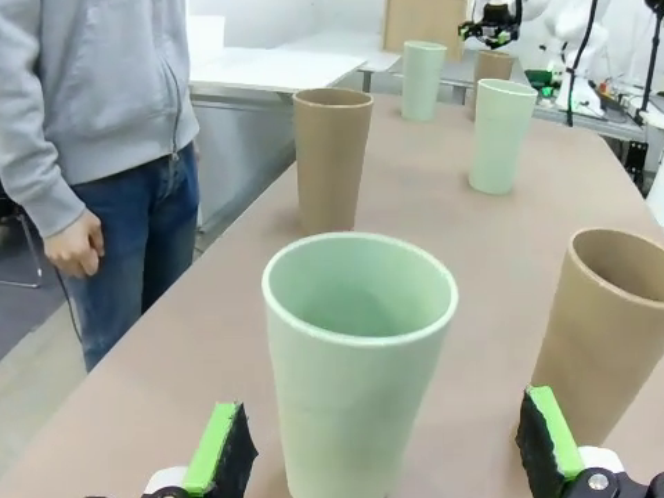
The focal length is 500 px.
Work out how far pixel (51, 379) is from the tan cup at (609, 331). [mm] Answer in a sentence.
Taking depth into account, pixel (51, 379) and the tan cup at (609, 331) are 1696 millimeters apart.
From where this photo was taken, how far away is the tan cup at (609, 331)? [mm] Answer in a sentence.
As far as I can tell, the tan cup at (609, 331) is 240 millimeters from the camera.
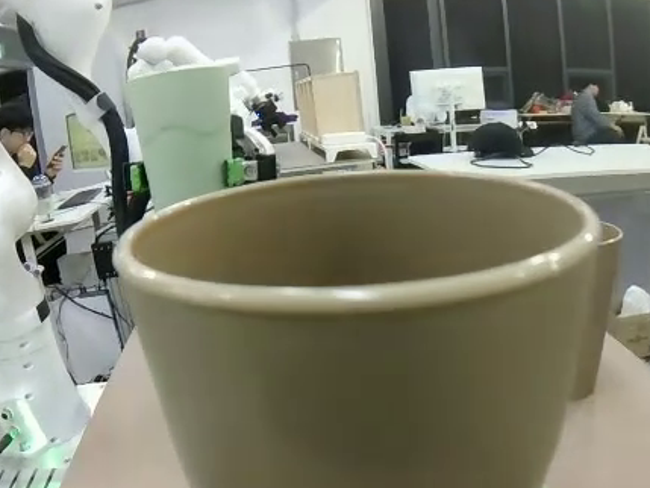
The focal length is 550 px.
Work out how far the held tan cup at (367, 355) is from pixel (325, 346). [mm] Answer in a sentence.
Taking depth into account, the held tan cup at (367, 355) and pixel (325, 346) are 5 millimeters apart.
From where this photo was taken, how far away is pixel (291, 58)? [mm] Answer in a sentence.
As far as I can tell, pixel (291, 58) is 5555 millimeters from the camera.
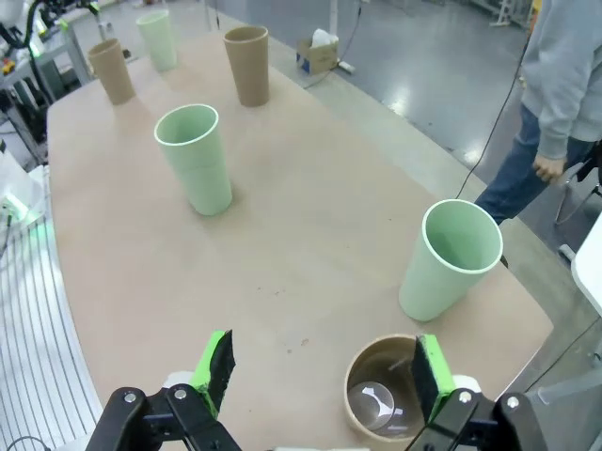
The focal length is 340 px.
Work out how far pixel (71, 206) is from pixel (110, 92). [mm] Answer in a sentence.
Taking depth into account, pixel (71, 206) and pixel (110, 92) are 335 millimeters apart.
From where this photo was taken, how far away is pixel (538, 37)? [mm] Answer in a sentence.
As far as I can tell, pixel (538, 37) is 544 millimeters from the camera.
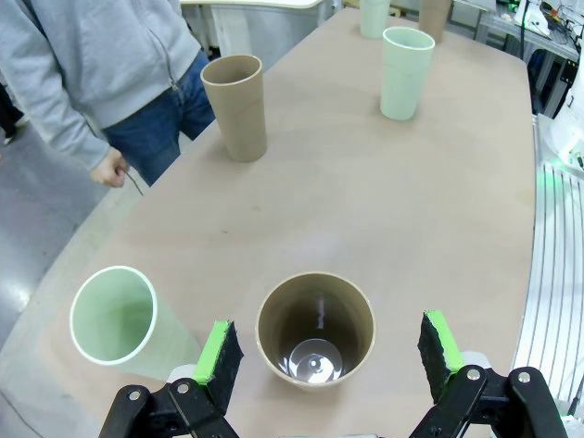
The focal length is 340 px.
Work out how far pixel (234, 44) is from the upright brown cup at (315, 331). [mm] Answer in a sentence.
Taking depth into account, pixel (234, 44) and the upright brown cup at (315, 331) are 2271 millimeters apart.
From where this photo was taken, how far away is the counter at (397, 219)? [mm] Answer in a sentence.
As far as I can tell, the counter at (397, 219) is 468 millimeters from the camera.
